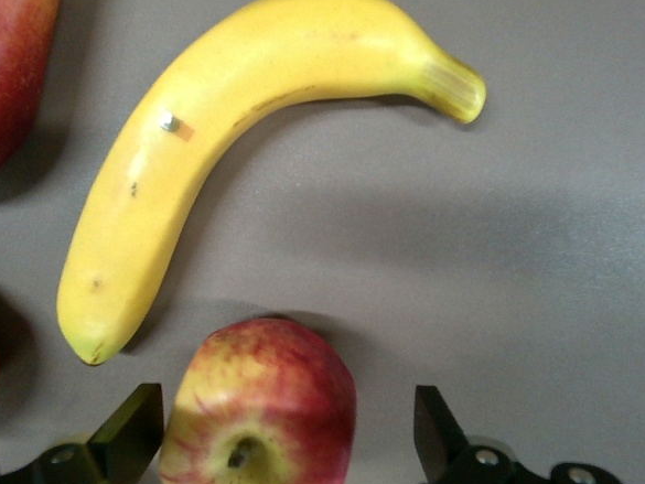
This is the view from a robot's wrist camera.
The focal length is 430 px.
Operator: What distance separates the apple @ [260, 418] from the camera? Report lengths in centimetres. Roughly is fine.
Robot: 13 centimetres
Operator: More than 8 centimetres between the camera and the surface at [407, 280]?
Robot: yes
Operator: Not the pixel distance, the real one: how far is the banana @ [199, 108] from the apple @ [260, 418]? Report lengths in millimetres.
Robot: 104 millimetres
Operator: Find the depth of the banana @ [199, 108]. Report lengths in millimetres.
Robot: 146 millimetres
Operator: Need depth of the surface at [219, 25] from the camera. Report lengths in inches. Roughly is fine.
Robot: 6 inches
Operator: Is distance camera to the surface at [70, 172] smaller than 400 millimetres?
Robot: yes
